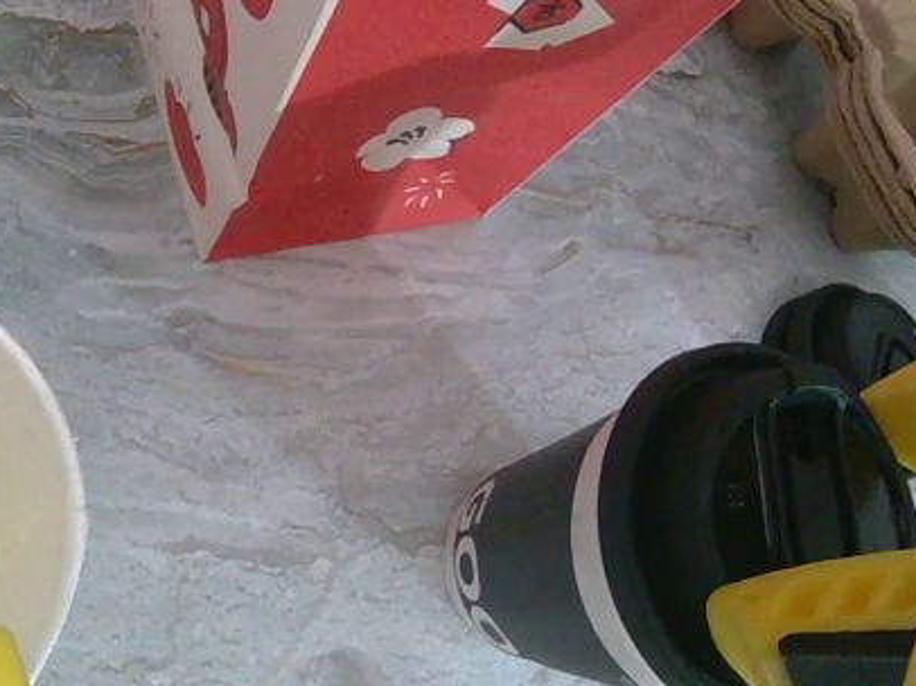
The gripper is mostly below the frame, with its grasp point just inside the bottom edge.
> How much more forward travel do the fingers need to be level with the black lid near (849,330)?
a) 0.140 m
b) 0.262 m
b
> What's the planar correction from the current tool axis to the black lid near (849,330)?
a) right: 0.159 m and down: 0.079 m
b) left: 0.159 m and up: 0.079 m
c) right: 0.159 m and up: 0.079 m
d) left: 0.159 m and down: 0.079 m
a
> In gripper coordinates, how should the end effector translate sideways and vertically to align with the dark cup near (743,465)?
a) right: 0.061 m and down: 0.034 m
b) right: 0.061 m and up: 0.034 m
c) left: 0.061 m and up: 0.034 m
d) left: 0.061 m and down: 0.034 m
a
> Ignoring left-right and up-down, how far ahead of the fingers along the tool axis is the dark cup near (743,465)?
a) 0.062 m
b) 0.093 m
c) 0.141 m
b
